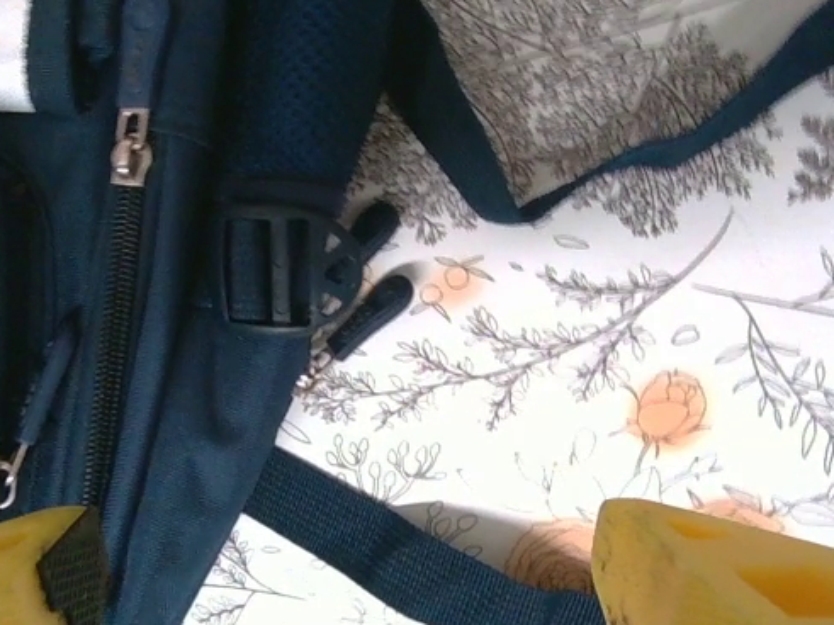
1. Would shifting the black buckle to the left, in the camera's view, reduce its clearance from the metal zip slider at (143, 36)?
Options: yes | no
yes
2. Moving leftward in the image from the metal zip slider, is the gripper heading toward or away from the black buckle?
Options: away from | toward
away from
